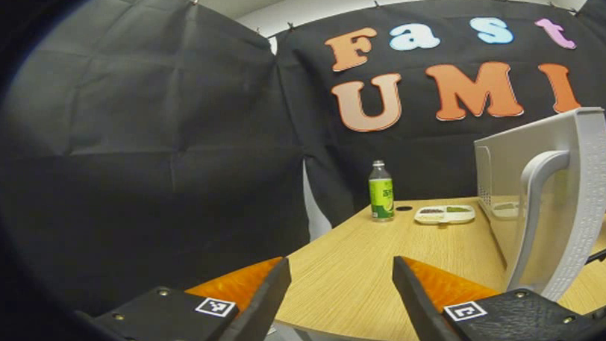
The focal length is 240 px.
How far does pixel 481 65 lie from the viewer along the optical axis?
25.05 inches

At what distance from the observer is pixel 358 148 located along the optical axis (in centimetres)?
100.4

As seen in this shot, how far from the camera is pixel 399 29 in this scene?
32.87 inches

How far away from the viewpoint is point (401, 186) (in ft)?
2.996

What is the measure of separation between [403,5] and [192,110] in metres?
1.068

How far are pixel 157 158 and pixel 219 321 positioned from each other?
2.245ft

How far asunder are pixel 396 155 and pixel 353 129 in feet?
0.749

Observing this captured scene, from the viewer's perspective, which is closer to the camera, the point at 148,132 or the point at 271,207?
the point at 148,132

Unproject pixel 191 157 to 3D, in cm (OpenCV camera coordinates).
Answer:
(-36.2, -4.7, 71.0)

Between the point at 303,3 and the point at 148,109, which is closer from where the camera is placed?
the point at 148,109

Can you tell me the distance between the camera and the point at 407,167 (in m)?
0.881

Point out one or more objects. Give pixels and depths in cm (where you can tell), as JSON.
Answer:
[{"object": "open door", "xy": [560, 208]}, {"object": "white divided tray", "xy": [444, 214], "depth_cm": 55.7}, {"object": "green-labelled bottle", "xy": [381, 191], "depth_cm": 61.6}, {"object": "wooden table", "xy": [377, 267], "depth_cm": 35.9}]

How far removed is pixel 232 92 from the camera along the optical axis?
0.905 m

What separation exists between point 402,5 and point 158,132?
1189 mm

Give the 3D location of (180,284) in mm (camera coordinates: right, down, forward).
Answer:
(-402, 401, 603)

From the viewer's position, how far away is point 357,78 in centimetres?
97.1

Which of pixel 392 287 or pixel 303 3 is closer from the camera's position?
pixel 392 287

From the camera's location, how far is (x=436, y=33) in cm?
73.6
